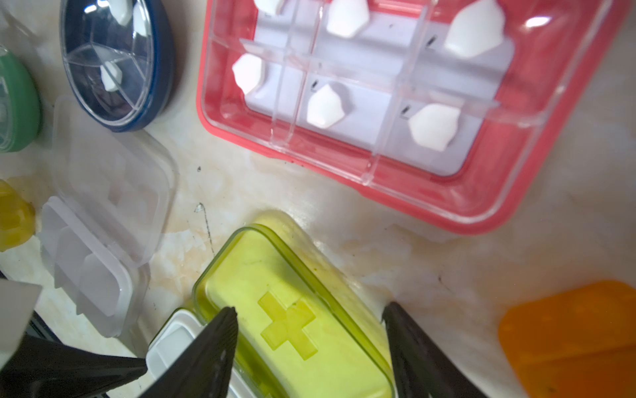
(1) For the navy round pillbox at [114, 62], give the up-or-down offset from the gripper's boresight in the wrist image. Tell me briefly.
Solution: That's 9.3 cm up, gripper frame.
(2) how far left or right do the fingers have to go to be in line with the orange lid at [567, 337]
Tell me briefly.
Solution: About 7.6 cm to the right, I think.
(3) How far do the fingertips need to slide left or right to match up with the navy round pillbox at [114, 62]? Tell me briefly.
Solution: From here, 10.8 cm to the left.
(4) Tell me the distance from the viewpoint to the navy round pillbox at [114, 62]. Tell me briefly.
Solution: Estimated at 12.0 cm.
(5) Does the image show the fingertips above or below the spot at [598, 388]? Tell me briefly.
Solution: In the image, the fingertips are above the spot at [598, 388].
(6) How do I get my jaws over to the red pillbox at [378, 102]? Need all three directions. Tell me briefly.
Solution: It needs 2.4 cm to the right, 7.9 cm up and 2.4 cm forward.
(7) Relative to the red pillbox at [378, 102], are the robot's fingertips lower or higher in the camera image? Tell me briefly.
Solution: The robot's fingertips are lower in the camera image.
